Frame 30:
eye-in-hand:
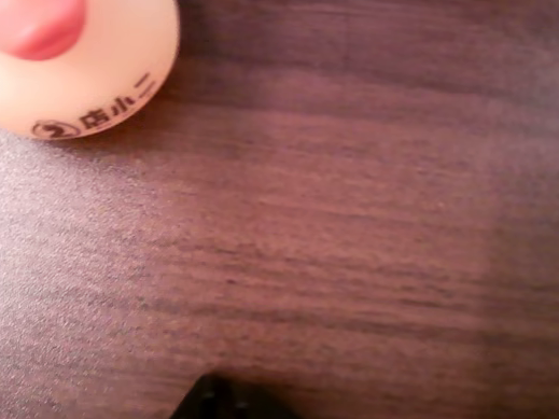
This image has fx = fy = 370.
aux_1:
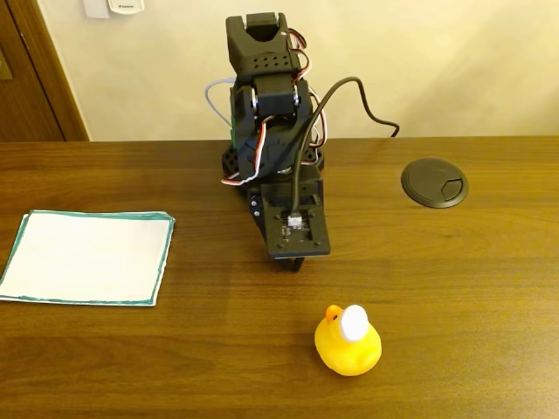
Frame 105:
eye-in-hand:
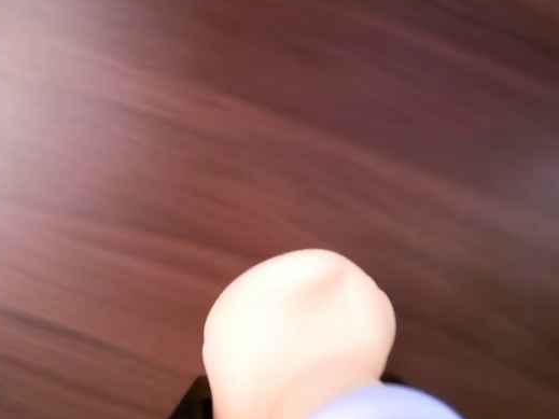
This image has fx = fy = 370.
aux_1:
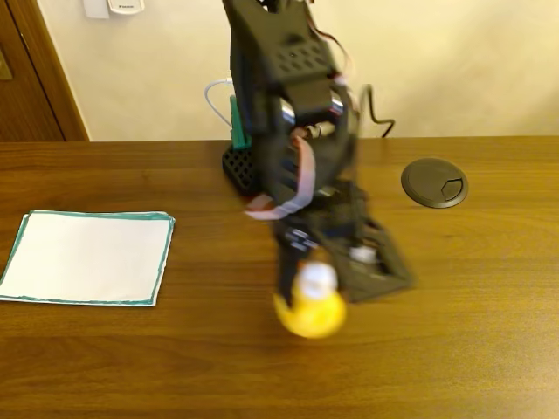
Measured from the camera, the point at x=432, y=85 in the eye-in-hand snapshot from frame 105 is 16.2 centimeters away.
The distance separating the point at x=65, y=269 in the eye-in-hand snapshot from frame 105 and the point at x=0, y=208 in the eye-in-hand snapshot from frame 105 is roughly 3.2 centimeters.
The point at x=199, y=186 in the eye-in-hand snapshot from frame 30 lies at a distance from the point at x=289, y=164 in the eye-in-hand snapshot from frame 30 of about 2.5 centimeters.
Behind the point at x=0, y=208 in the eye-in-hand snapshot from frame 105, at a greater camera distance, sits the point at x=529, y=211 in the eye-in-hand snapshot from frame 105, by 2.9 centimeters.
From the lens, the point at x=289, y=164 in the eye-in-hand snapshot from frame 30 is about 10.3 centimeters away.
